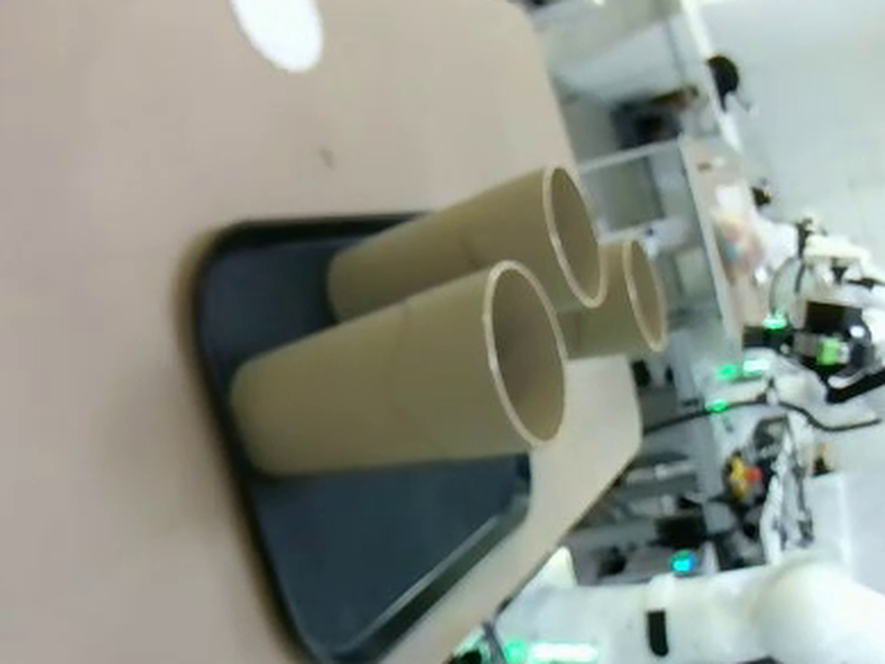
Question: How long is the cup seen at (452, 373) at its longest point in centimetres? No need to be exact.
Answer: 17 cm

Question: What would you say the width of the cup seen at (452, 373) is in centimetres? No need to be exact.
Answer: 7 cm

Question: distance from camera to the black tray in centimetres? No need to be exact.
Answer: 50 cm

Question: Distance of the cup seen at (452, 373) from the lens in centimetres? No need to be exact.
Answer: 34 cm

